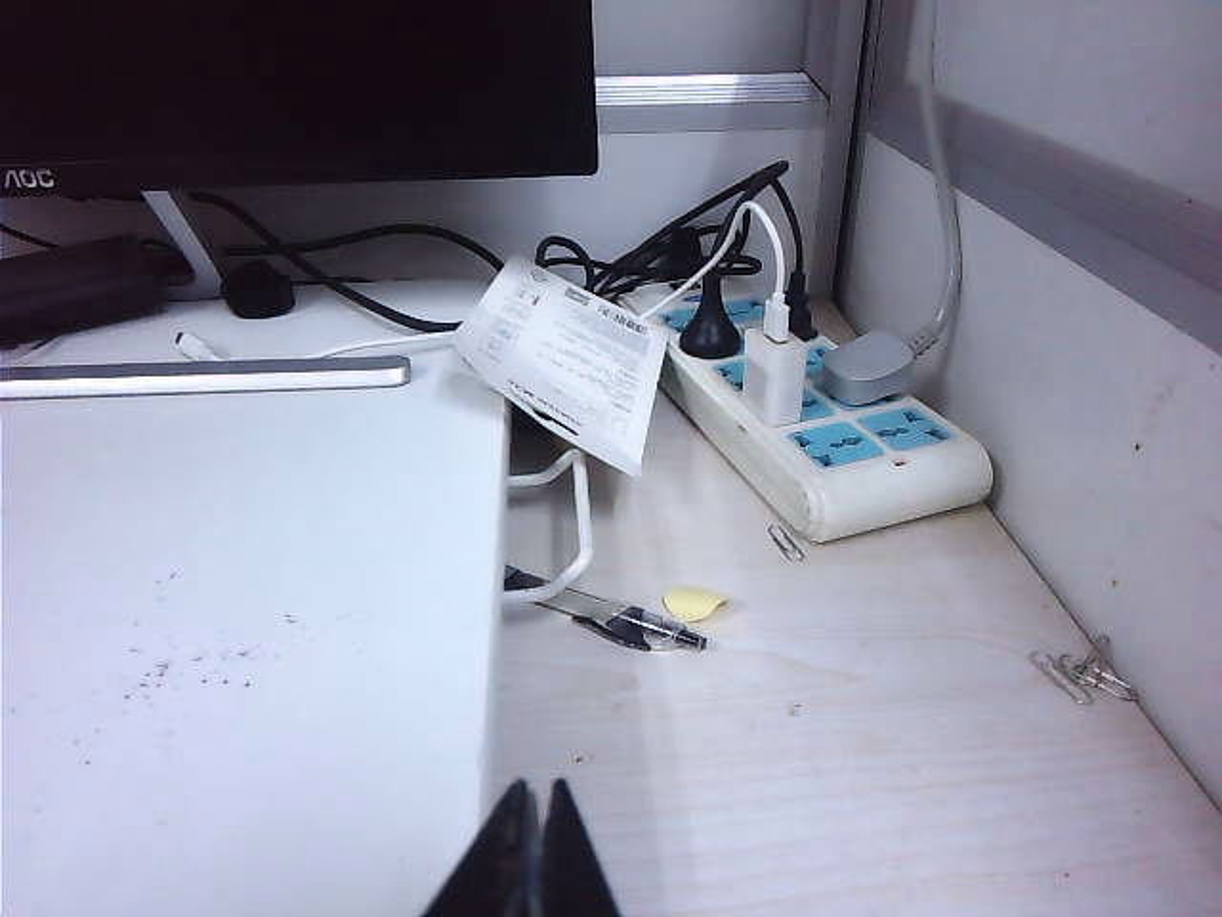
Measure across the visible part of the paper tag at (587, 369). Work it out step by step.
Real size ≈ 10.3 cm
Edges: (478, 304), (651, 408)
Apparent size = √((651 − 478)² + (408 − 304)²) = 202 px
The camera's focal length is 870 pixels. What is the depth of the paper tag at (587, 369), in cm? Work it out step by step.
Depth = focal length × real size / apparent size = 870 × 10.3 / 202 = 44.4 cm
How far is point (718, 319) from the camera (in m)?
0.503
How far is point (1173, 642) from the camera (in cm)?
30.5
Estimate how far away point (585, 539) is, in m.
0.351
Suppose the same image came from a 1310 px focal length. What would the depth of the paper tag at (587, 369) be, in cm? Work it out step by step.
Depth = focal length × real size / apparent size = 1310 × 10.3 / 202 = 66.8 cm
